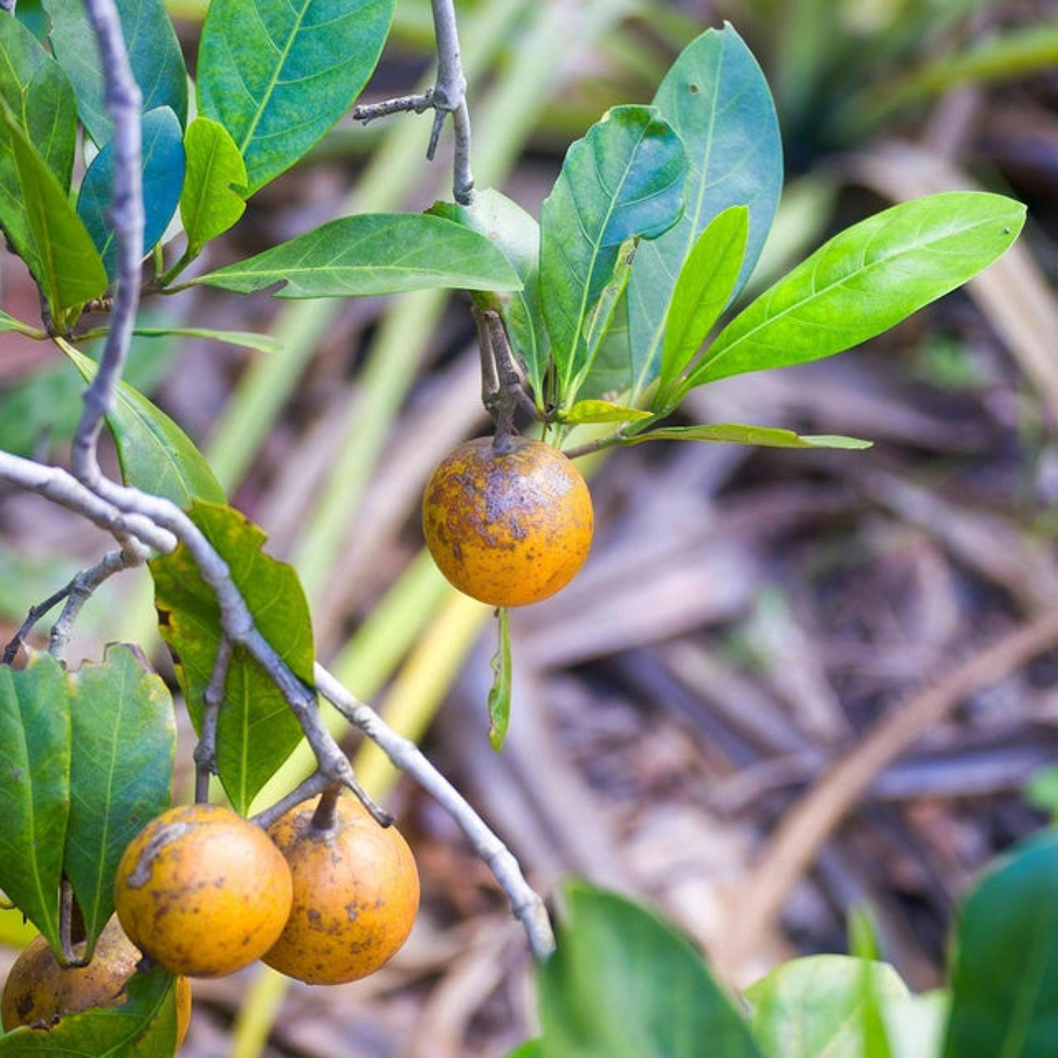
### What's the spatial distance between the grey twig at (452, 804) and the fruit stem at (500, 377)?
~11.1 cm

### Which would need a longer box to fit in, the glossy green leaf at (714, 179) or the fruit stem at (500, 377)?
the glossy green leaf

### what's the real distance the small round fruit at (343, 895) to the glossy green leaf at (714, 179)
~22.7 cm

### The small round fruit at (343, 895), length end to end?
~4.6 cm

